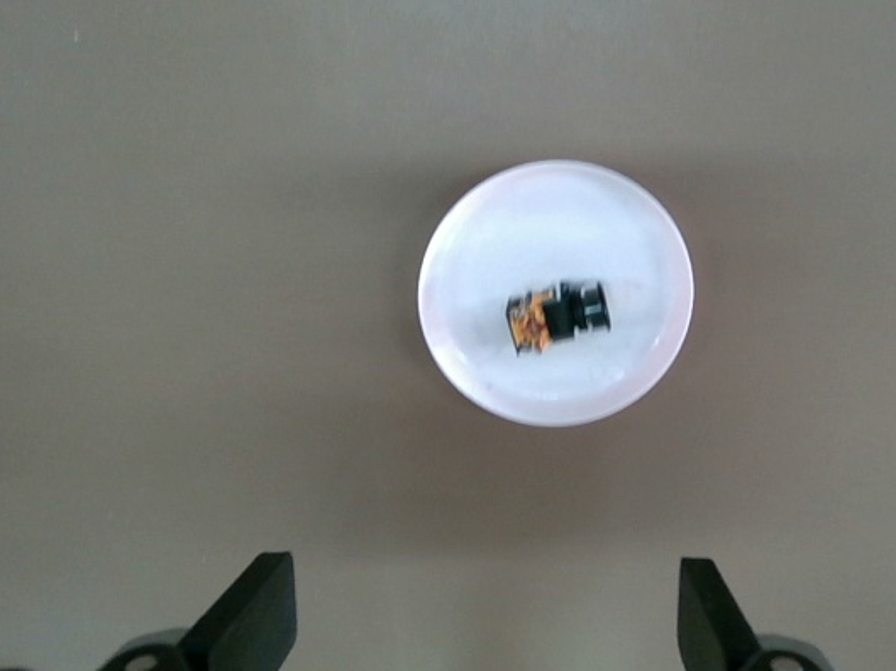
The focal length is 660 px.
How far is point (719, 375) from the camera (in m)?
0.486
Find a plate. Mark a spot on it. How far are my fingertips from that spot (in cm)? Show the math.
Where the fingertips would meet: at (492, 573), depth: about 16.4 cm
Plate: at (537, 226), depth: about 44.0 cm
Ahead = object depth - fingertip depth = 44.0 - 16.4 = 27.6 cm
Right of the fingertips: about 1.2 cm
Down from the fingertips: about -13.2 cm
Straight-line distance = sqrt(ahead^2 + right^2 + down^2) = sqrt(27.6^2 + 1.2^2 + (-13.2)^2) = 30.6 cm
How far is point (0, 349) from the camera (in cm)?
46.3
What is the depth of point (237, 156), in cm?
42.2
